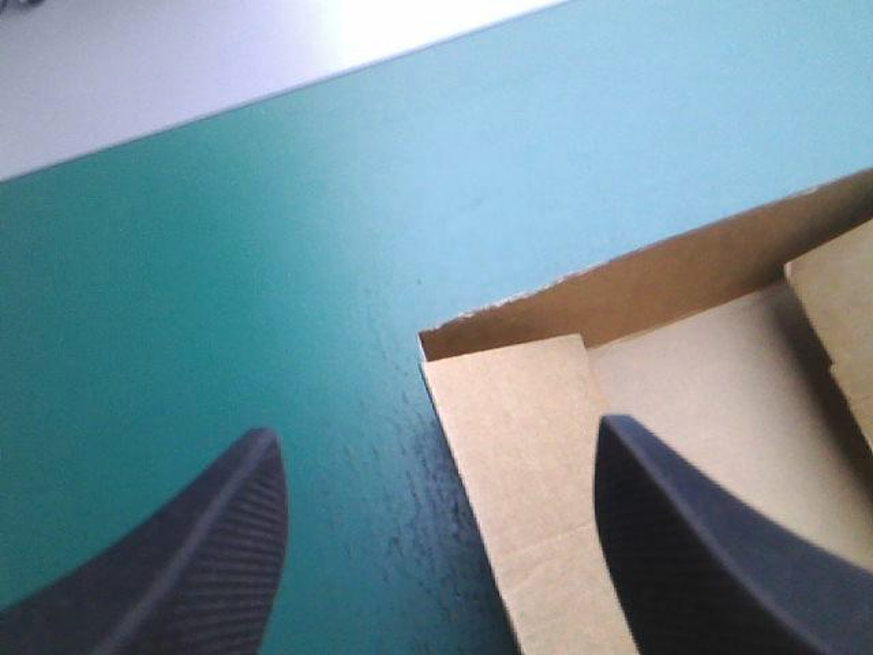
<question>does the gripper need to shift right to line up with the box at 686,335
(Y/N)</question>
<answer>Y</answer>
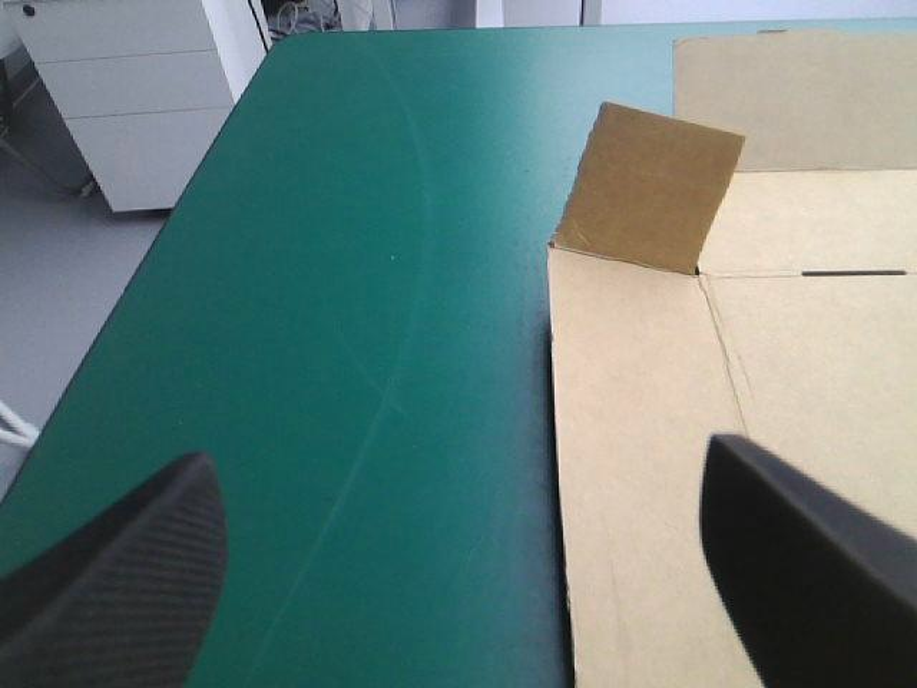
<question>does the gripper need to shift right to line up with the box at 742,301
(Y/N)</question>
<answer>Y</answer>
